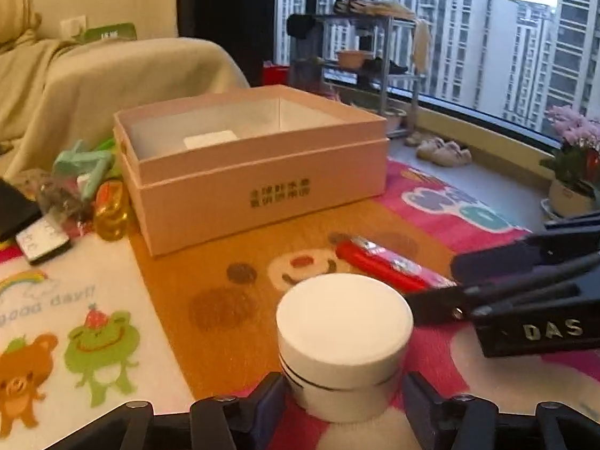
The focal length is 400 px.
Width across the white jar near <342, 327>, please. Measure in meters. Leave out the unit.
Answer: 0.046
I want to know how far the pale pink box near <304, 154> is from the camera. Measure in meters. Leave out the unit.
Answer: 0.277
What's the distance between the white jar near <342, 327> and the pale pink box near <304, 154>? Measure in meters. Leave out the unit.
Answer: 0.173
